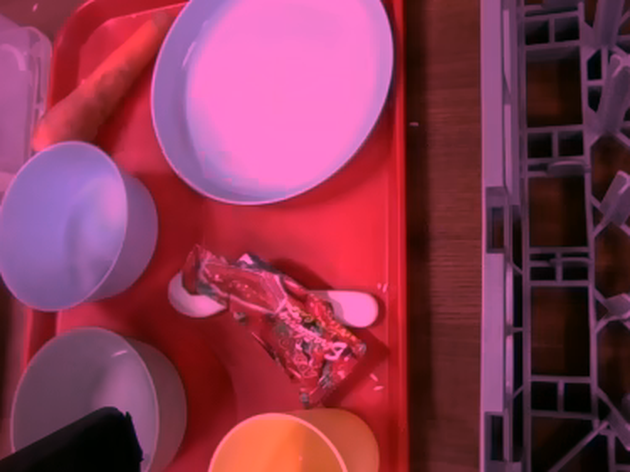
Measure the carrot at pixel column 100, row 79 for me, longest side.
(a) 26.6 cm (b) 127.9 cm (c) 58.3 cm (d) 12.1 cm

(d)

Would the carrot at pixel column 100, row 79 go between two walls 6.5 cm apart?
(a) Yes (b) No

(a)

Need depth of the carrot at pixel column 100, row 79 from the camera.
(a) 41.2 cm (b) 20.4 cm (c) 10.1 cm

(a)

